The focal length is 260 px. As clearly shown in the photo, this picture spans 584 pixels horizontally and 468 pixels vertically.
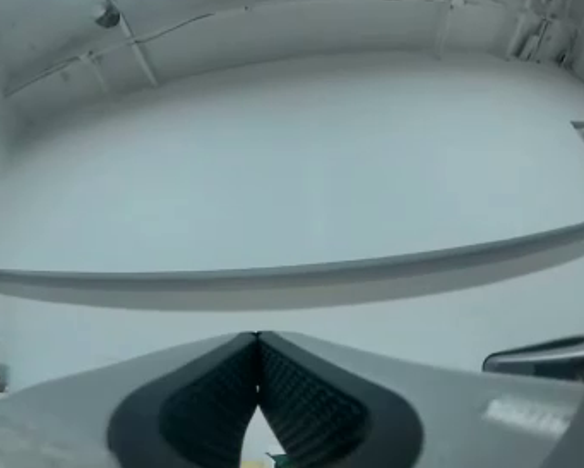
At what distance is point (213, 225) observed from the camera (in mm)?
1116

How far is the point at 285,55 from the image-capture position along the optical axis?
5.312 ft

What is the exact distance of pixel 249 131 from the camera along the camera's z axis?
1.351m

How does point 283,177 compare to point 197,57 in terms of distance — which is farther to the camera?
point 197,57

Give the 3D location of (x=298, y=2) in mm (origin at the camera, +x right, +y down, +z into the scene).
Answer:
(101, -1443, 1258)

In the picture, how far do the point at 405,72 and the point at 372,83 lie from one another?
11.24 inches

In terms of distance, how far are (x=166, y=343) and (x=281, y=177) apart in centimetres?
94.4

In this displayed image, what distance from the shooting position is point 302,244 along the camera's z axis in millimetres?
1064

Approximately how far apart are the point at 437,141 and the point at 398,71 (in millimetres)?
663

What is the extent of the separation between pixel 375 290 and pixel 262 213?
23.47 inches

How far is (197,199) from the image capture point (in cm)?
117.8

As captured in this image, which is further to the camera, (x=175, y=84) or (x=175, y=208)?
(x=175, y=84)

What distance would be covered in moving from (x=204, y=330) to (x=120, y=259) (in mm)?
516

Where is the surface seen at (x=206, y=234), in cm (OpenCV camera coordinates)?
(-37.6, 0.5, 110.0)

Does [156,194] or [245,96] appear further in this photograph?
[245,96]

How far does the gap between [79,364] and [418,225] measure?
1742 millimetres

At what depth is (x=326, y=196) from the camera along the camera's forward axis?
115.3 cm

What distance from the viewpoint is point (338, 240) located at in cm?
106.6

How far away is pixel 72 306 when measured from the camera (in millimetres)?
1119

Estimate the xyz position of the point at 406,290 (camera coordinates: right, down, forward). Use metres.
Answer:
(0.502, 0.251, 1.118)

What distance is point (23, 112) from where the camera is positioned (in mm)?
1513
